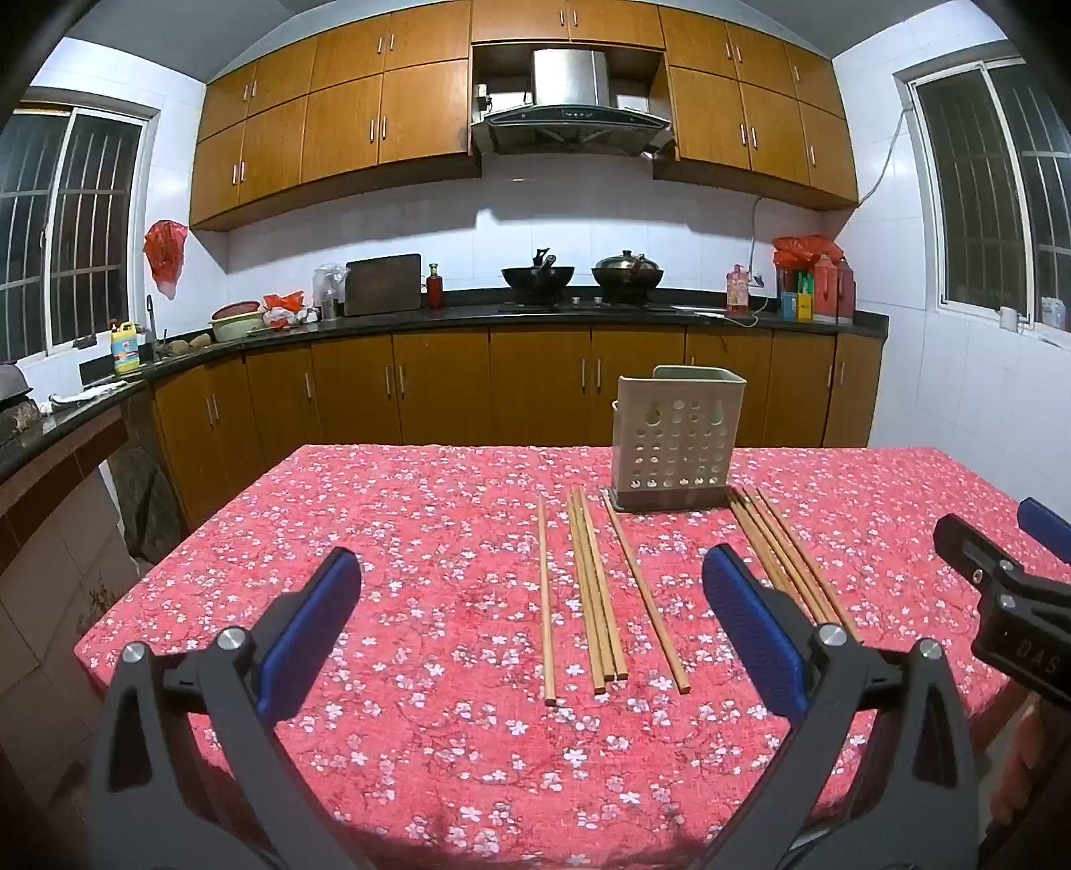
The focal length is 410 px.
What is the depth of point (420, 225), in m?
1.827
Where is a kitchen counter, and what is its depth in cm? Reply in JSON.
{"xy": [468, 318], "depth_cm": 146.1}
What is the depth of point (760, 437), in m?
1.616
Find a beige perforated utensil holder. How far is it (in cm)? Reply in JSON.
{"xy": [676, 442], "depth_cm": 39.3}
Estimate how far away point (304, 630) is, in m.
0.074
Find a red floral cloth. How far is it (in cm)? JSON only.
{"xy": [415, 535], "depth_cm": 37.7}
